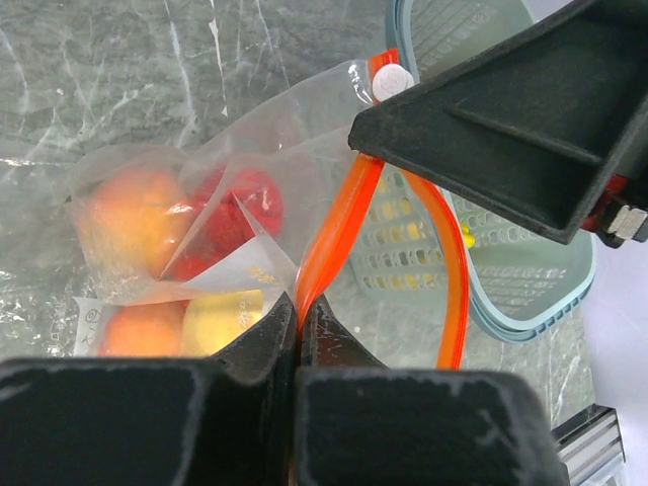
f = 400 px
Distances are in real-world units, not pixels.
Straight-line distance, the spot at 479,355 to the spot at 66,109: 0.532m.
The camera sees the spot at 66,109 at a depth of 0.308m.
distance from the spot at 434,270 to the spot at 104,214 is roughly 0.265m
Looking at the spot at 428,92 and the spot at 537,293, the one further back is the spot at 537,293.
In camera coordinates, the spot at 434,270 has a depth of 0.318m.
The distance from the spot at 428,92 to the spot at 537,293 is 0.282m.
